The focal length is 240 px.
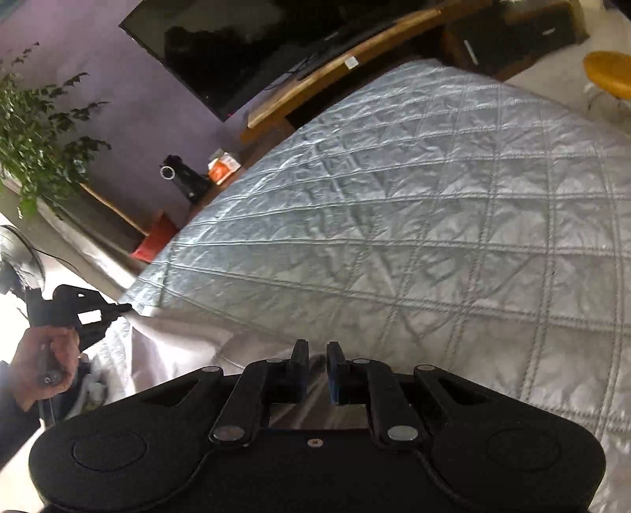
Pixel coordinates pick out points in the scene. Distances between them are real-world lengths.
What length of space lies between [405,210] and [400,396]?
0.161m

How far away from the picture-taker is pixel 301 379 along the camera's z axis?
0.095 metres

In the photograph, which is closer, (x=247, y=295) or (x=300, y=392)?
(x=300, y=392)

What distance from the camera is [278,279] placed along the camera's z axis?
25.0cm

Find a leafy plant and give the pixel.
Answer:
(35, 133)

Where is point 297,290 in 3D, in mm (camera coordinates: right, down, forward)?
(-16, 16, 226)

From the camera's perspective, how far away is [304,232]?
267 millimetres

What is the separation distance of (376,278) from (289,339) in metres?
0.083

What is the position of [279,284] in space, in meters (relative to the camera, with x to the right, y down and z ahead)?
(-0.034, 0.012, 0.245)

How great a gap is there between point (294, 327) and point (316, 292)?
0.034 metres

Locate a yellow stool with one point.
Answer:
[609,73]

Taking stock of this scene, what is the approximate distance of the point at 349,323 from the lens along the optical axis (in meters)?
0.174

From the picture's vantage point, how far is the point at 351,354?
0.160 m

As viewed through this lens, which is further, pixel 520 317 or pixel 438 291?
pixel 438 291

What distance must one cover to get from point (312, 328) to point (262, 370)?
0.102m

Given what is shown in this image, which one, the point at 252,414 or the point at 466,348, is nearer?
the point at 252,414

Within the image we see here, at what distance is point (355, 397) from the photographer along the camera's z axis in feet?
0.300

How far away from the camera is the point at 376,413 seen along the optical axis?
0.063m

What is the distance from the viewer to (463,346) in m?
0.119

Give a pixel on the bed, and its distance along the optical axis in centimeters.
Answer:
(434, 236), 16.8 centimeters
